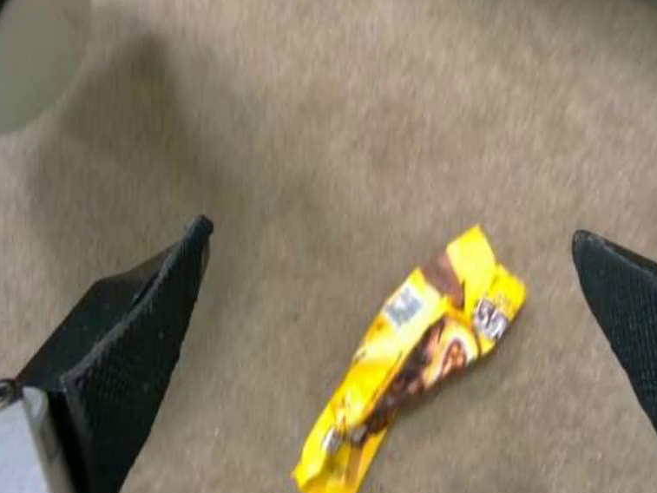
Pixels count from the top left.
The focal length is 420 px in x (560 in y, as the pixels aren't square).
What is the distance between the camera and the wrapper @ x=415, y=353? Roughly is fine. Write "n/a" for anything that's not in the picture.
31 centimetres
